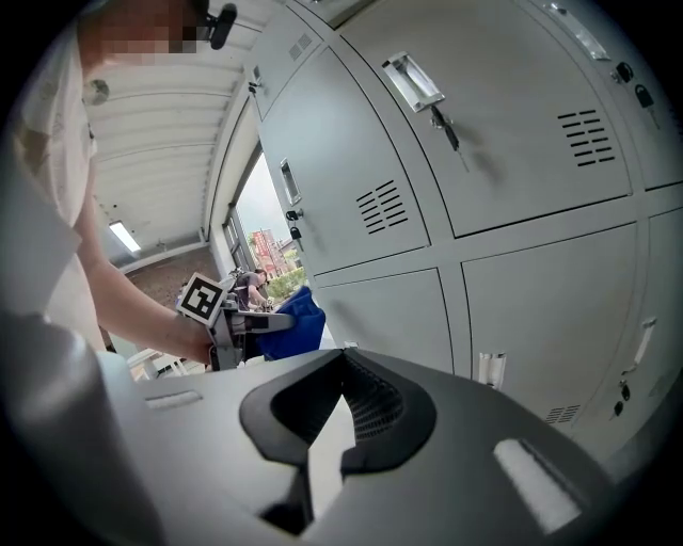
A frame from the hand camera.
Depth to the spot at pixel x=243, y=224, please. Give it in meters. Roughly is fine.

Depth: 2.58 m.

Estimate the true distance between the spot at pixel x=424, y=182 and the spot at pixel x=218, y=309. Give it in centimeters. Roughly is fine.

It's about 32 cm.

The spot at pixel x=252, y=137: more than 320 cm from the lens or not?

No.

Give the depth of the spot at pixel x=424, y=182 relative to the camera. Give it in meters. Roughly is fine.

It's 0.17 m away.

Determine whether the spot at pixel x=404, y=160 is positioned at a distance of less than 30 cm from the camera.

Yes.

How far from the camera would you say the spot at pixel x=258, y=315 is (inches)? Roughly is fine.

Depth: 9 in.

